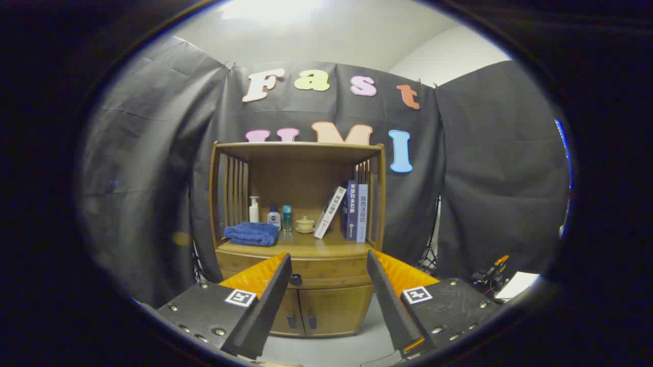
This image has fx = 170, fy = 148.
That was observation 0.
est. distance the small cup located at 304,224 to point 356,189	11 inches
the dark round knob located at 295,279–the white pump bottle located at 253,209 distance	17 inches
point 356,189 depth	25 inches
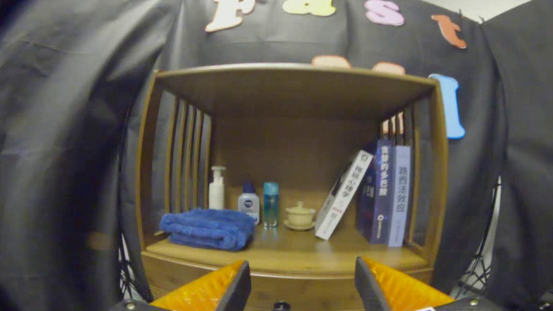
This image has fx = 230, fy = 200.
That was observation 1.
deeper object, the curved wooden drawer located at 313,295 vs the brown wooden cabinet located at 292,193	the brown wooden cabinet
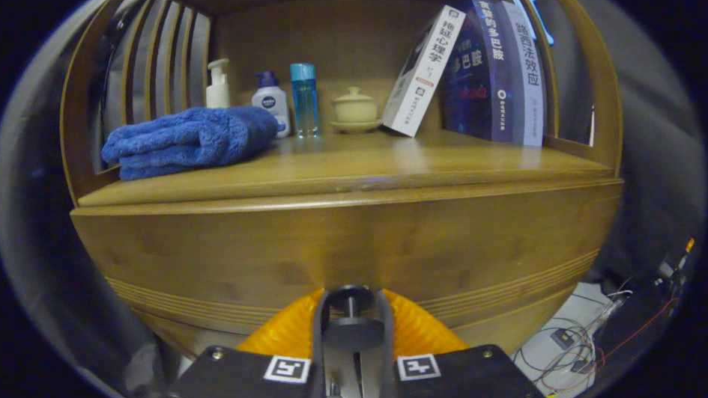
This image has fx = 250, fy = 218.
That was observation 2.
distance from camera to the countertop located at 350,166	6 inches
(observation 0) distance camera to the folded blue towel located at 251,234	20 inches
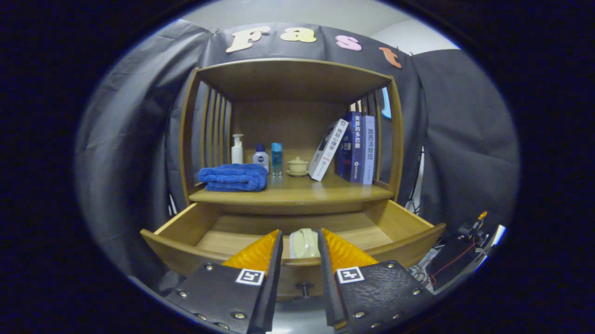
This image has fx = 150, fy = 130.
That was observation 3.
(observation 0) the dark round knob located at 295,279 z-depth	17 inches
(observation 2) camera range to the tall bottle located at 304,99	14 inches
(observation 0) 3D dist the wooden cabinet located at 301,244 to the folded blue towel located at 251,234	7 inches
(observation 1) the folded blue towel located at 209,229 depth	16 inches
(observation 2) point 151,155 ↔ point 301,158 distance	6 inches
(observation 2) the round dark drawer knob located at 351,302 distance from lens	5 inches
